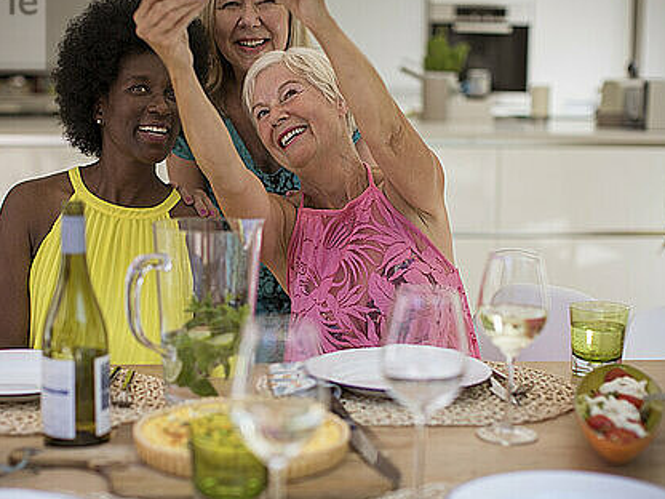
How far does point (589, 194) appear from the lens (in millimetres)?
3775

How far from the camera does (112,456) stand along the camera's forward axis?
1006mm

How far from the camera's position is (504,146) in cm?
369

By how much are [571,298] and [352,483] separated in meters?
1.06

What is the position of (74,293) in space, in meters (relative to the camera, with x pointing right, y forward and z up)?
(-0.28, 1.07, -0.05)

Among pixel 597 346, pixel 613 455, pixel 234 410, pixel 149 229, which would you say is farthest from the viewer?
pixel 149 229

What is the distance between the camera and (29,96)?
431cm

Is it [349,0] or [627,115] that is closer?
[627,115]

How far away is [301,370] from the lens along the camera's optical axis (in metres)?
0.98

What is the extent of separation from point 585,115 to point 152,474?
4.36 metres

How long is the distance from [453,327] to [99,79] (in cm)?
100

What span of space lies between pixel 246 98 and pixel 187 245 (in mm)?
706

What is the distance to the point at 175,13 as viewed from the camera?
1458 millimetres

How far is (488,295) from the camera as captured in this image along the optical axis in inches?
44.2

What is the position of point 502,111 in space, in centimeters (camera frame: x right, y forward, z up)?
(83, 498, 67)

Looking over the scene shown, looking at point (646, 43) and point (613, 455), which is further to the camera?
point (646, 43)

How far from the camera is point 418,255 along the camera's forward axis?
1729 mm

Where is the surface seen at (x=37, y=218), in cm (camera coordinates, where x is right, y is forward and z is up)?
(-52, 176, 6)

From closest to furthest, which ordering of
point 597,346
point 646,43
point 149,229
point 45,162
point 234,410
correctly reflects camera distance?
point 234,410 → point 597,346 → point 149,229 → point 45,162 → point 646,43

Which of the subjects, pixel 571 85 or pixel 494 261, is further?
pixel 571 85

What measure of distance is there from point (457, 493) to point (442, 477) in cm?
10

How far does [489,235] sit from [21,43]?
6.92ft

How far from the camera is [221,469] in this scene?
0.85m
